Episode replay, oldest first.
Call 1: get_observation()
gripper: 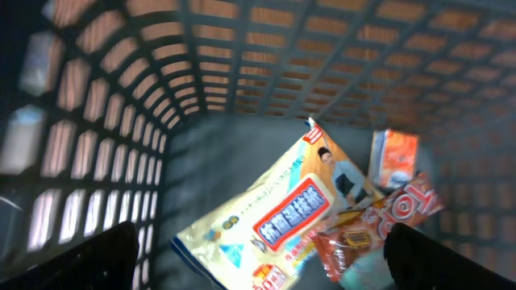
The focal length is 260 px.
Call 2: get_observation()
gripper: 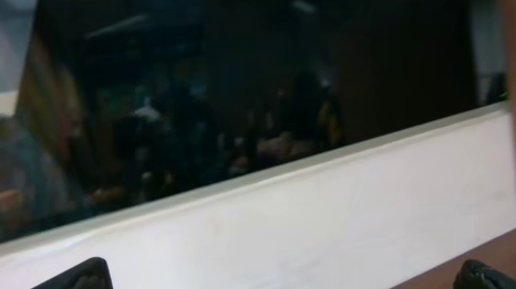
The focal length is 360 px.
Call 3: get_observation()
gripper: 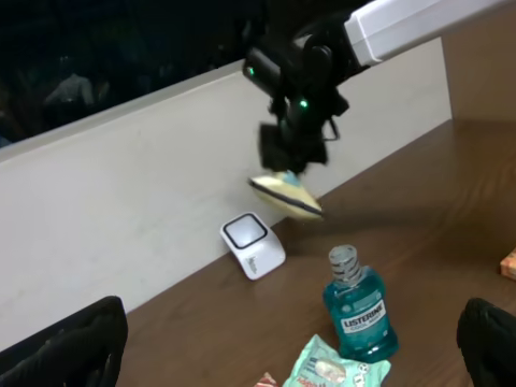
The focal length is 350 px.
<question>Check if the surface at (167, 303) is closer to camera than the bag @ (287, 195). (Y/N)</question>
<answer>N</answer>
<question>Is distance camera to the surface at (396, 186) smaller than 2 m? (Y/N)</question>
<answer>Y</answer>
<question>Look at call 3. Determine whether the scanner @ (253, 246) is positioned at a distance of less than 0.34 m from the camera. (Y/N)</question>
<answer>N</answer>
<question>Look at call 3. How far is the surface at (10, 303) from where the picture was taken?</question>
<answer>It's about 0.644 m away.</answer>
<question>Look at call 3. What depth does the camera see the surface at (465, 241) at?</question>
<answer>About 0.566 m.</answer>
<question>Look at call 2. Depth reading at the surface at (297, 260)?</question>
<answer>Close to 0.792 m.</answer>
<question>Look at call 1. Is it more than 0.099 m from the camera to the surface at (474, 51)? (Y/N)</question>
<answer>Y</answer>
